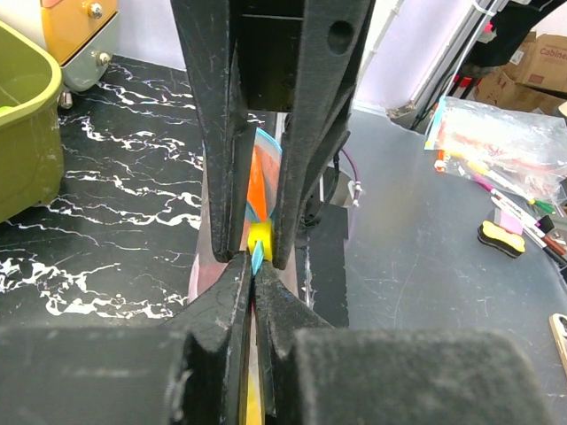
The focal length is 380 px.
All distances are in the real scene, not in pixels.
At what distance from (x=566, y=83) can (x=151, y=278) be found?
307.1 centimetres

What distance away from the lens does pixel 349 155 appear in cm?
72.0

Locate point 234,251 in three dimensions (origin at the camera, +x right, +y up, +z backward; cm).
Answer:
(-1.8, -1.4, -13.8)

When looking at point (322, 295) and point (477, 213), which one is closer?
point (322, 295)

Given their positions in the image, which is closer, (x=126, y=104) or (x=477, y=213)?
(x=126, y=104)

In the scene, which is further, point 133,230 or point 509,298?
point 509,298

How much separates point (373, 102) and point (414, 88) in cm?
8.7

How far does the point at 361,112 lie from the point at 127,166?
1.665 ft

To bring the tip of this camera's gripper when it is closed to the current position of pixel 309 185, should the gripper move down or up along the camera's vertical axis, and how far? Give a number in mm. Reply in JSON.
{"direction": "up", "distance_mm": 31}

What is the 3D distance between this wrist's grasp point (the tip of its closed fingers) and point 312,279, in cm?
37.4

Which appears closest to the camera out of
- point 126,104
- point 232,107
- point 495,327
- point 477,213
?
point 232,107

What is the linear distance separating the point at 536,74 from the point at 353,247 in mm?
2638

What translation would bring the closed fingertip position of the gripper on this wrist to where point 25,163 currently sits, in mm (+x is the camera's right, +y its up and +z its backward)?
(-264, 73, -240)

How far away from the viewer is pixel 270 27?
14.2 centimetres

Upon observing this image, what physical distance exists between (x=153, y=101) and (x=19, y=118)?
0.346 meters

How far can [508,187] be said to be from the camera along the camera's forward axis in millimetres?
780

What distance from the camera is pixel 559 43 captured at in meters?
2.454

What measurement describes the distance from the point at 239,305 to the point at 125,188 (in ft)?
1.567

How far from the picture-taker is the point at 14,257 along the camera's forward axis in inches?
16.43

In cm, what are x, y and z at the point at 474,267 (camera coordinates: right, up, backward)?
(29.8, -8.7, -61.8)

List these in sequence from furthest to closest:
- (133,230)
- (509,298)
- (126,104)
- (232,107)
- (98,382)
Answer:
(126,104), (509,298), (133,230), (232,107), (98,382)

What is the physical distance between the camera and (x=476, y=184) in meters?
0.768

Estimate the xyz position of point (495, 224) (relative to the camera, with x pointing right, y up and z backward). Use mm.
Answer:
(359, -20, -671)

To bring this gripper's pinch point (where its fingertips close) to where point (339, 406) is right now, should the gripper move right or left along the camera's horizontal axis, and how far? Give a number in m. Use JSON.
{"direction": "right", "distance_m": 0.017}

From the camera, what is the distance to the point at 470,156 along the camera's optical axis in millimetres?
800

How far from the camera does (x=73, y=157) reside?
0.536 meters

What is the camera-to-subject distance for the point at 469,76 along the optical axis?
5.195 feet
